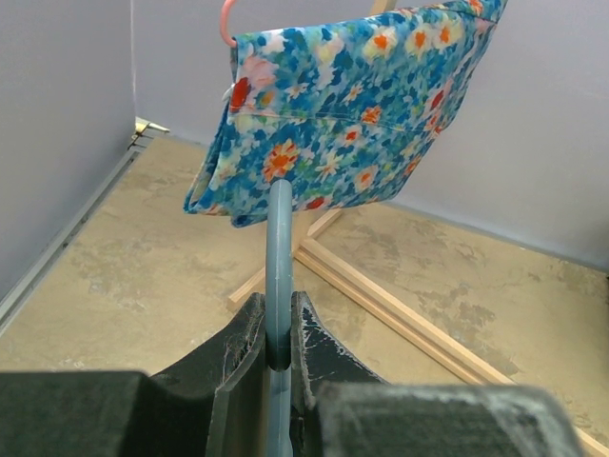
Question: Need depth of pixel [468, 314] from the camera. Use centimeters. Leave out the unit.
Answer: 60.7

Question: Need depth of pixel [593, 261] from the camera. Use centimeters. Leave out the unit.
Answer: 79.3

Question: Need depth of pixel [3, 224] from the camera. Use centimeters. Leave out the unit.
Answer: 45.3

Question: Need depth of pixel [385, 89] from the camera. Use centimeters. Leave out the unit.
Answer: 36.5

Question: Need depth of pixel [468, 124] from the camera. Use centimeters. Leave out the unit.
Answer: 64.8

